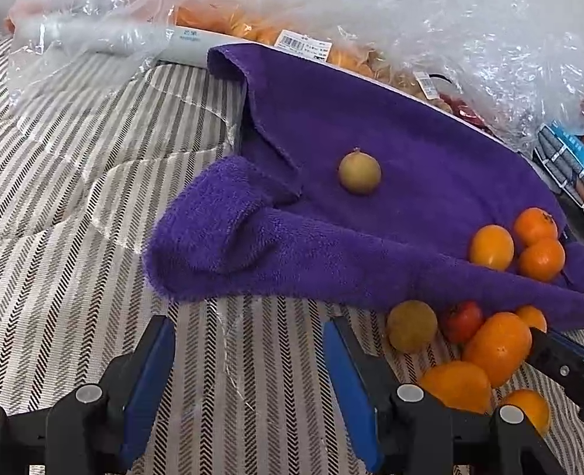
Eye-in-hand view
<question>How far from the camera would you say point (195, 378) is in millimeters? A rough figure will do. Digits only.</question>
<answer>123</answer>
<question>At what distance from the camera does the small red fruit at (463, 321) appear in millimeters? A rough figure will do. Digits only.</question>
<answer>168</answer>
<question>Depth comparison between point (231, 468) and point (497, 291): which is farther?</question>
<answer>point (497, 291)</answer>
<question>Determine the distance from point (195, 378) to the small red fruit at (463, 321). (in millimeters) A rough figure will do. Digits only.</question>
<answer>133</answer>
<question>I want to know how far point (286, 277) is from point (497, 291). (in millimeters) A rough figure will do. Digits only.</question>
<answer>120</answer>
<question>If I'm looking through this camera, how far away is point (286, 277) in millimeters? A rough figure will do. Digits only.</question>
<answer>155</answer>
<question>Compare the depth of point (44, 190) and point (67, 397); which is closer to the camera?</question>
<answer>point (67, 397)</answer>
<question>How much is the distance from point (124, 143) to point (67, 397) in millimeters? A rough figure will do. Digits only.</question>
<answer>166</answer>
